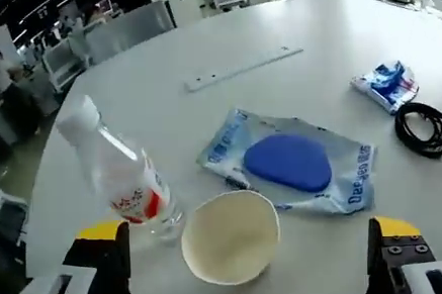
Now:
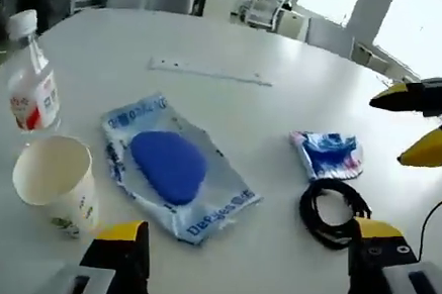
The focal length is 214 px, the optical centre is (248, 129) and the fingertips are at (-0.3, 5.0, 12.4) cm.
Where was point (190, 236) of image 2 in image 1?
[356, 205]
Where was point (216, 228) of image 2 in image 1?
[371, 186]
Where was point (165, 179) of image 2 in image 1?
[299, 175]
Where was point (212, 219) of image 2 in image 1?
[361, 182]
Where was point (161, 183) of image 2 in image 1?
[298, 181]
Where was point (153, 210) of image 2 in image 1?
[311, 206]
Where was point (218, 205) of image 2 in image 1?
[353, 169]
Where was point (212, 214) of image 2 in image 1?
[357, 179]
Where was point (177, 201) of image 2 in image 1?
[321, 186]
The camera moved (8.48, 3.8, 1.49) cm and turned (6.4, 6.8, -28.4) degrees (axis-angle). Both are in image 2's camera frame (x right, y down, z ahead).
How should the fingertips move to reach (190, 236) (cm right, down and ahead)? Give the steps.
In image 1: (356, 205)
Lens distortion: too large to triangulate
Depth by eye ≈ 17.0 cm
Right of the camera ≈ -5.2 cm
Down from the camera ≈ 9.7 cm
Offset = (right, down, depth) − fingertips = (-5.2, 9.7, 17.0) − (-0.3, 5.0, 12.4) = (-4.9, 4.7, 4.6) cm
Would closing now pinch that exact spot? no
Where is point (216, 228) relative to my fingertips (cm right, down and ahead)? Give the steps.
In image 1: (371, 186)
Lens distortion: too large to triangulate
Depth by eye ≈ 18.1 cm
Right of the camera ≈ -3.0 cm
Down from the camera ≈ 9.2 cm
Offset = (right, down, depth) − fingertips = (-3.0, 9.2, 18.1) − (-0.3, 5.0, 12.4) = (-2.7, 4.2, 5.7) cm
Would closing now pinch that exact spot? no
